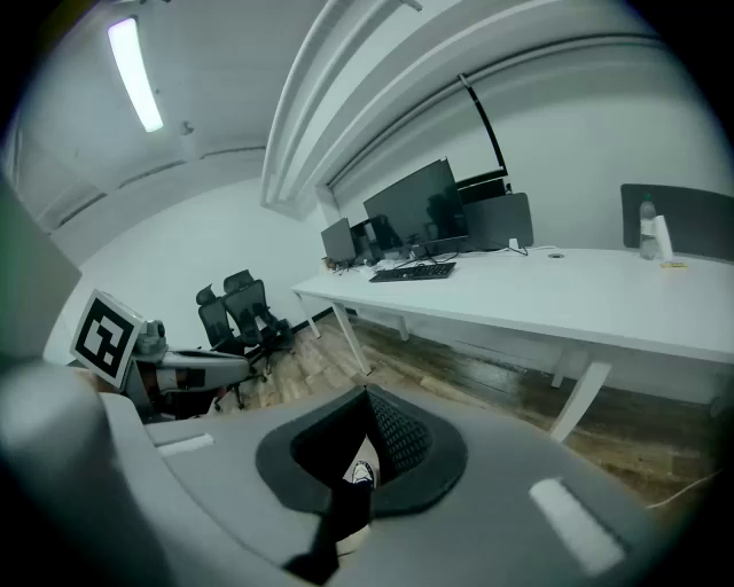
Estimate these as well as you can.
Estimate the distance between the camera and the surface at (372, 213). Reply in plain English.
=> I'd say 107 centimeters.
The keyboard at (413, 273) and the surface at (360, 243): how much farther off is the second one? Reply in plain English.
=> 77 centimeters behind.
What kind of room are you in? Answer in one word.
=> Office
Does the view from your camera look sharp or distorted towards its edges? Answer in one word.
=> Distorted
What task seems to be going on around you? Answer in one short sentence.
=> No clear task is under way; the camera is just looking across a room with a desk and chairs.
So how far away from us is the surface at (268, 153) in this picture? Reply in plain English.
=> I'd say 116 centimeters.
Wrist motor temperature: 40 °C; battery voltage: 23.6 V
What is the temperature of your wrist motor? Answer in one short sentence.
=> My wrist motor is at 40 °C.
